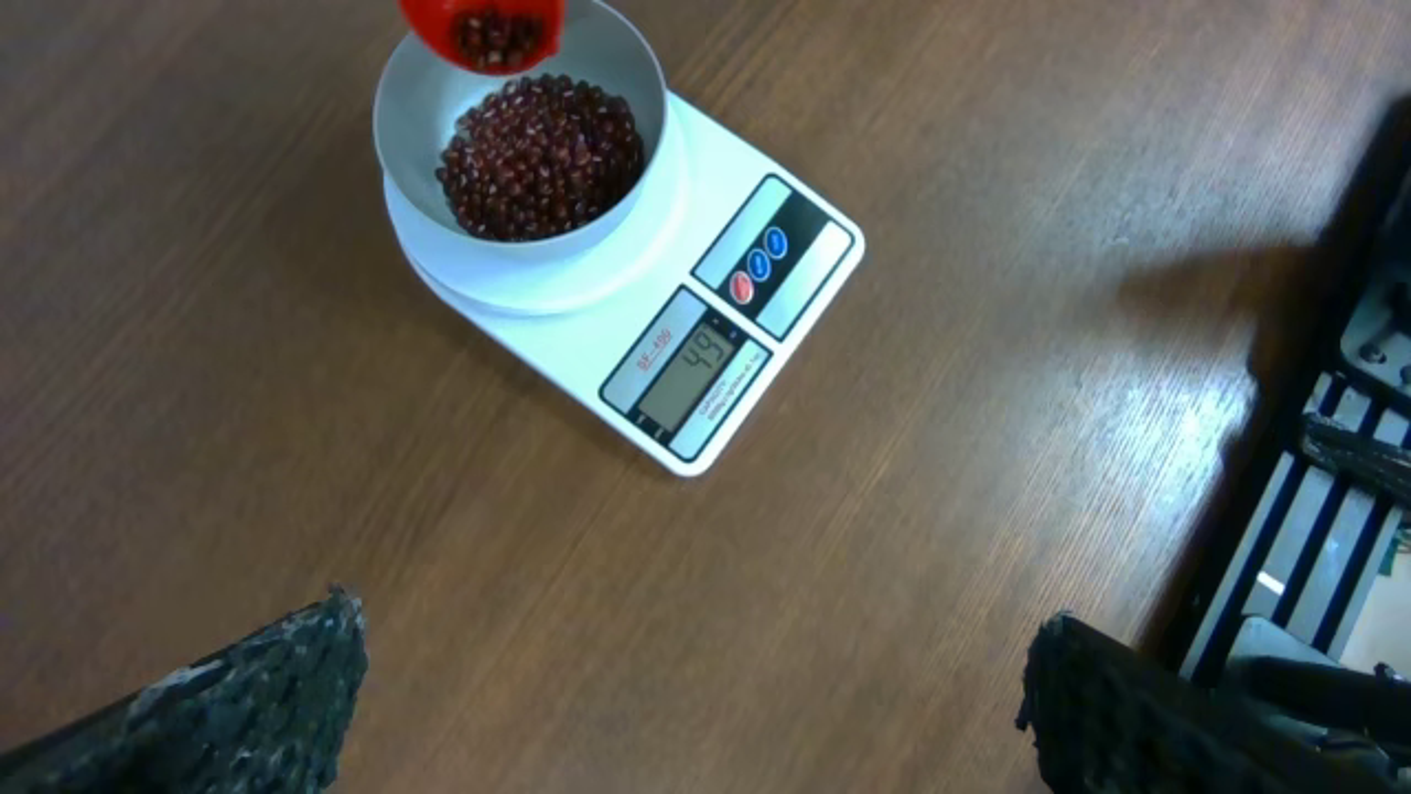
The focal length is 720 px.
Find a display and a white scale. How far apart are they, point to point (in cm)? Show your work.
Display: at (702, 356), depth ~ 34.3 cm
White scale: at (664, 327), depth ~ 34.2 cm
Offset across the image ~ 2.2 cm
Depth offset = 34.3 - 34.2 = 0.1 cm
Total distance = sqrt(offset across the image**2 + depth offset**2) = sqrt(2.2**2 + 0.1**2) = 2.2 cm
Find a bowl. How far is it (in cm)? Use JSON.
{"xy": [428, 91], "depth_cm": 31.8}
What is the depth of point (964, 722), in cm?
32.9
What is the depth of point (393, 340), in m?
0.361
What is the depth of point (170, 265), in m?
0.367
